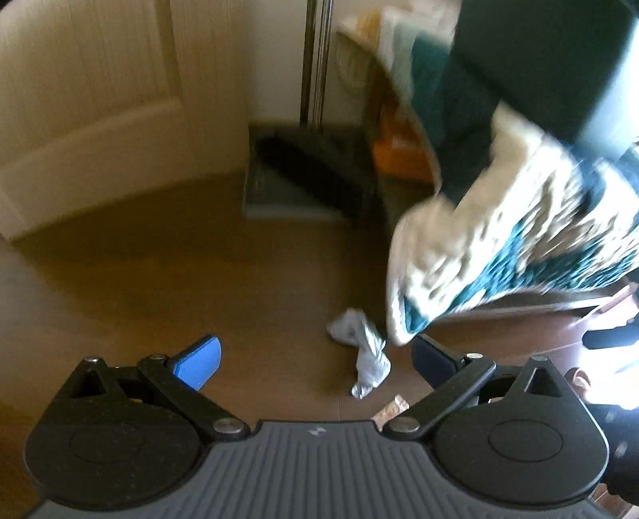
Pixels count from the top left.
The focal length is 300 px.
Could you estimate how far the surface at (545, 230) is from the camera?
0.198 m.

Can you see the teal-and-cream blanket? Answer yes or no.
Yes.

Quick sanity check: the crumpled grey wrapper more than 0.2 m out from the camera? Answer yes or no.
Yes.

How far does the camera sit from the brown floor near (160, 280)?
0.514 m.

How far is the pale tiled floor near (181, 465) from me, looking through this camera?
This photo doesn't show any pale tiled floor.

